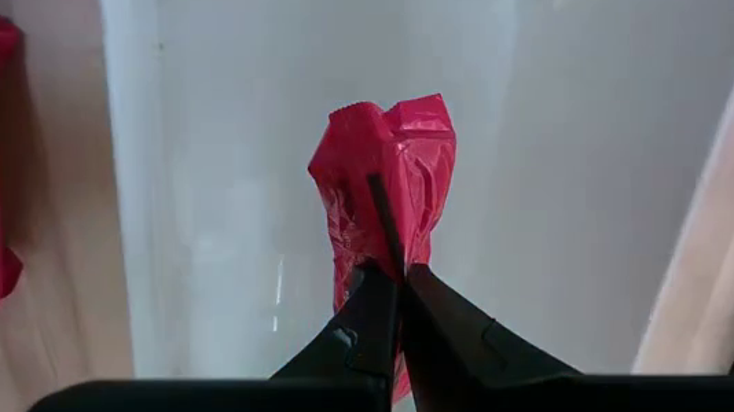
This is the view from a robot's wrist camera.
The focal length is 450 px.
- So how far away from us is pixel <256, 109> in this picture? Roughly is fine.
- roughly 14 cm
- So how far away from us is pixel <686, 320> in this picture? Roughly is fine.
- roughly 28 cm
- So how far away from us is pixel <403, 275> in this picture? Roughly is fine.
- roughly 10 cm
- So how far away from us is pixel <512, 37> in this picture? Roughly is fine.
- roughly 17 cm
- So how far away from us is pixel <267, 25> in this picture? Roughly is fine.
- roughly 14 cm
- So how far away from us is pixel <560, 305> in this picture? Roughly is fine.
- roughly 23 cm
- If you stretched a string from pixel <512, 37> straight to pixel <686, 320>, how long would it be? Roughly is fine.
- roughly 23 cm
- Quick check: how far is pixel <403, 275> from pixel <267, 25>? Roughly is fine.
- roughly 9 cm
